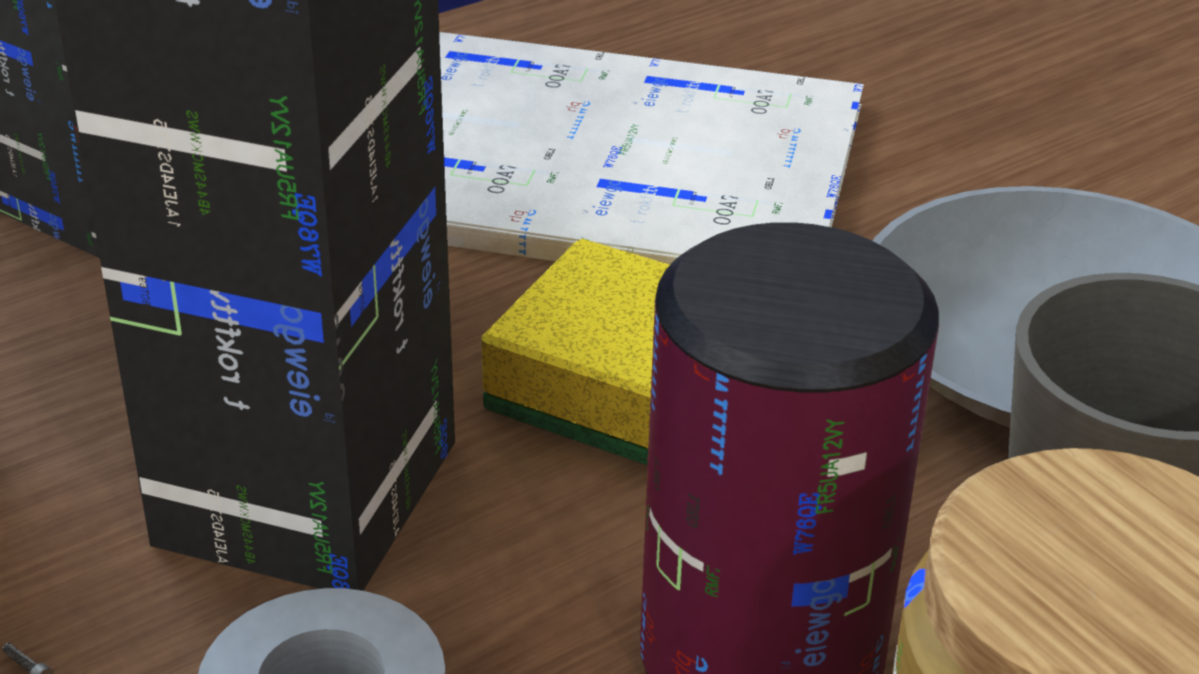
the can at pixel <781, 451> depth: 0.404 metres
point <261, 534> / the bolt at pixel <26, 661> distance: 0.070 metres
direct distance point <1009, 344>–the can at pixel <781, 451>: 0.221 metres
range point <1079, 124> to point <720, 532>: 0.377 metres
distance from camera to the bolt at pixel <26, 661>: 0.478 metres
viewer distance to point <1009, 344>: 0.601 metres
